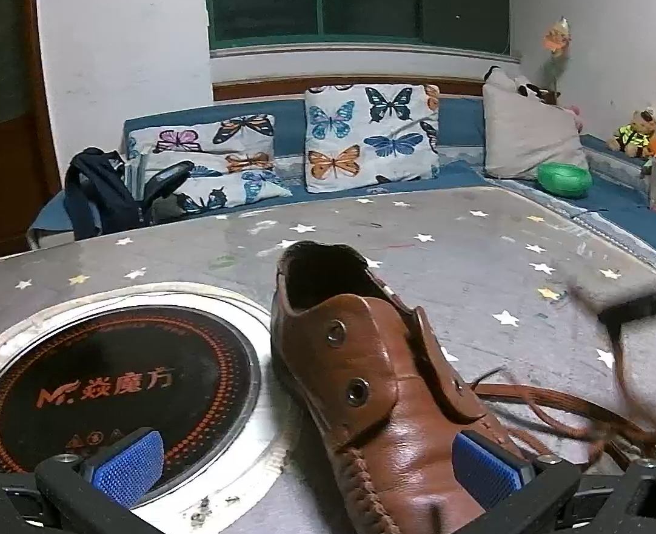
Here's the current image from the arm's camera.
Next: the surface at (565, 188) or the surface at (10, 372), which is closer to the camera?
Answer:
The surface at (10, 372).
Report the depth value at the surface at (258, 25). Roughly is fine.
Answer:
238 centimetres.
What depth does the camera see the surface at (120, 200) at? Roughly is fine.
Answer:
118 centimetres.
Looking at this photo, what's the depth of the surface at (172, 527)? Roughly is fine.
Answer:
19 centimetres.
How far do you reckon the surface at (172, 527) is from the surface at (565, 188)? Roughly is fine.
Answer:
197 centimetres.
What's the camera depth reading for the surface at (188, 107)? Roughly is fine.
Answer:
191 centimetres.
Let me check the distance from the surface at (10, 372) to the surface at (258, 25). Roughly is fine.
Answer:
258 centimetres.
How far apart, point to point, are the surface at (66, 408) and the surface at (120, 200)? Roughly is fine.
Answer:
104 centimetres.
